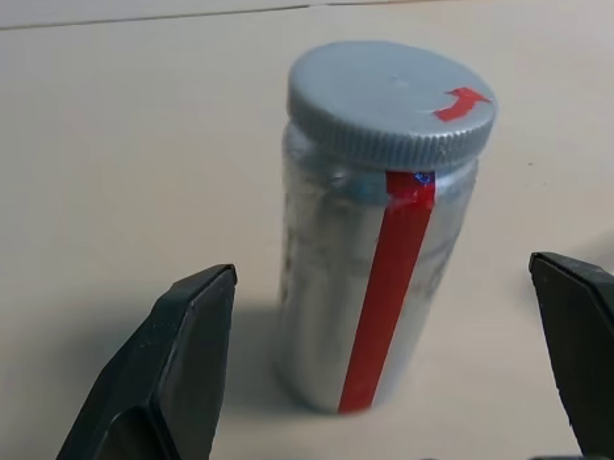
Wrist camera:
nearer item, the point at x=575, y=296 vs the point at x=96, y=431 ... point at x=96, y=431
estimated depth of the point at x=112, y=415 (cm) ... 7.6
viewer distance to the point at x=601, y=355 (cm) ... 8.6
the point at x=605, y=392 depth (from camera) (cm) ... 8.4
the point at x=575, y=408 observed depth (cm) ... 9.5
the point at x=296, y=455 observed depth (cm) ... 16.4
